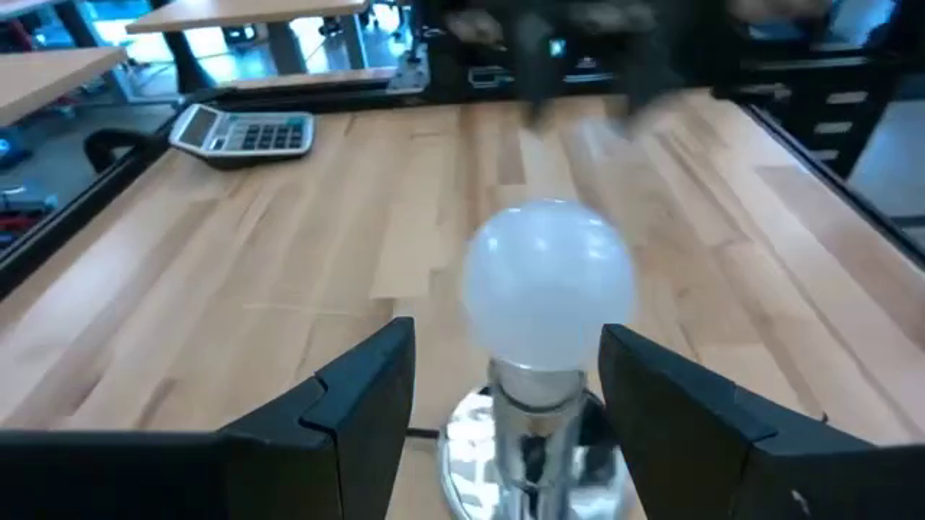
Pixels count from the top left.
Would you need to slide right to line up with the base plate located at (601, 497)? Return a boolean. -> True
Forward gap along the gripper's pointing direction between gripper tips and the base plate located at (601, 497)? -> Looks like 7.4 cm.
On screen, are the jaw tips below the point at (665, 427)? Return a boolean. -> False.
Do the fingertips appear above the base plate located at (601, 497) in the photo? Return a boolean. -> True.
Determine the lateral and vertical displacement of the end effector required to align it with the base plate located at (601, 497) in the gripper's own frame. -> Move 5.4 cm right and 12.5 cm down.
